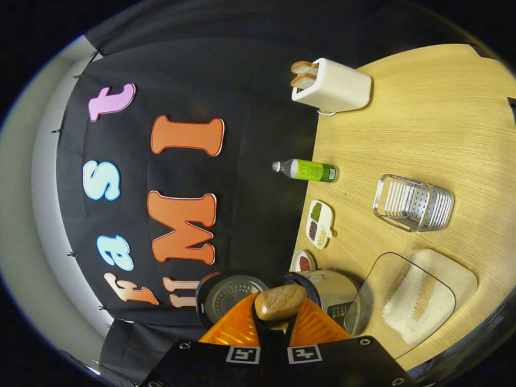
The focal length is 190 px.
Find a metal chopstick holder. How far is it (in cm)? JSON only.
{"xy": [414, 202], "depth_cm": 26.4}
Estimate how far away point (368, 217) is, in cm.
43.9
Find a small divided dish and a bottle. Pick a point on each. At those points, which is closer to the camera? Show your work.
Small divided dish: pixel (319, 224), depth ≈ 66.9 cm
Bottle: pixel (306, 169), depth ≈ 55.2 cm
Depths: 55.2 < 66.9
Answer: bottle
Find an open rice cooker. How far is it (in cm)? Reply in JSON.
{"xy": [327, 290], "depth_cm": 35.9}
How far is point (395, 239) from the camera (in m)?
0.337
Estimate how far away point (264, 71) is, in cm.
64.6
